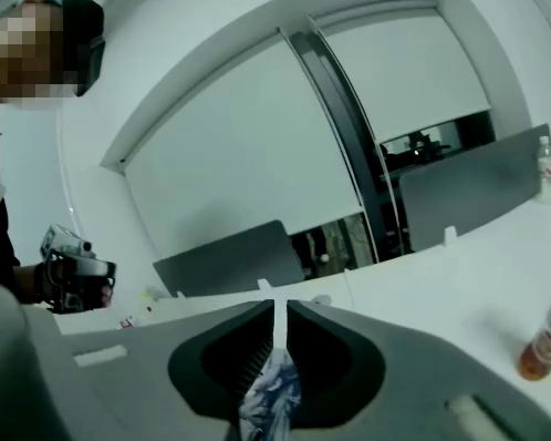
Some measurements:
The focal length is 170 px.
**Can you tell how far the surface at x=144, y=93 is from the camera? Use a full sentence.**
From the look of it, the surface at x=144, y=93 is 55.2 centimetres from the camera.

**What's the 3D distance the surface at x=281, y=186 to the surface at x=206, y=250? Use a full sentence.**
In the real scene, the surface at x=281, y=186 and the surface at x=206, y=250 are separated by 39.3 centimetres, point to point.

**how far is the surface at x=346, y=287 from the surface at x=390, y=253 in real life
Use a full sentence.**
The Euclidean distance from the surface at x=390, y=253 to the surface at x=346, y=287 measures 36.9 centimetres.

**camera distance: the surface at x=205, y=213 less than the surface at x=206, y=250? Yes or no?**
no

